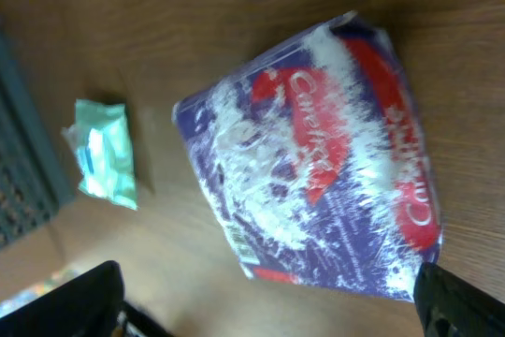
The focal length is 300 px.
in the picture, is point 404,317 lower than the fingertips yes
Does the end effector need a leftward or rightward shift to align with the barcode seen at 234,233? left
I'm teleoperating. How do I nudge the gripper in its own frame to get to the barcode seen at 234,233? left by 0.8 in, down by 1.7 in and forward by 3.1 in
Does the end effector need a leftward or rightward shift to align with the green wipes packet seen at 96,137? left
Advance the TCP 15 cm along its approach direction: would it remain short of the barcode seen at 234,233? no
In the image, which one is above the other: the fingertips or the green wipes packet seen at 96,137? the green wipes packet seen at 96,137
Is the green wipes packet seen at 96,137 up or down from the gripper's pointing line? down
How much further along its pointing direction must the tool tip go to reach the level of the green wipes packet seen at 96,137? 9.1 in
